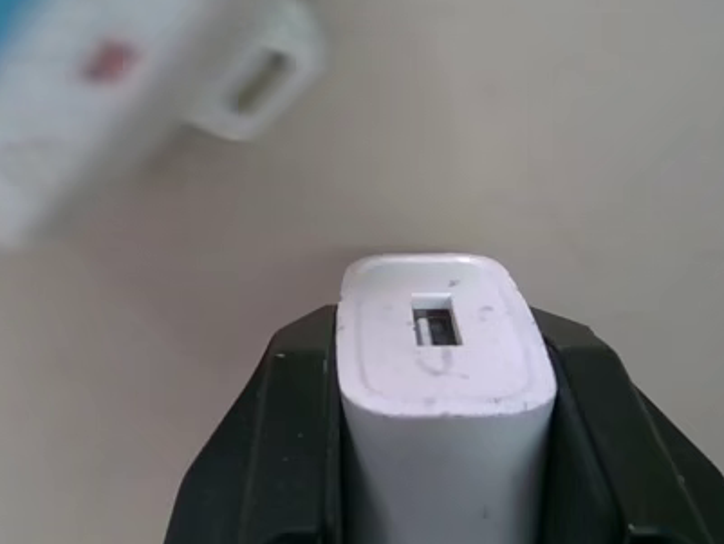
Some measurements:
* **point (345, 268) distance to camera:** 4.2 in
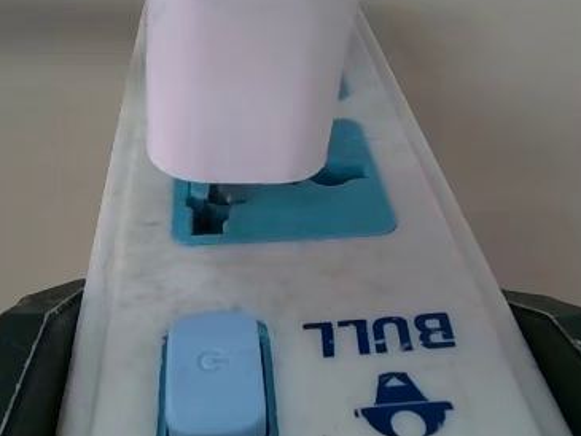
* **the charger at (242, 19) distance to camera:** 2.9 in
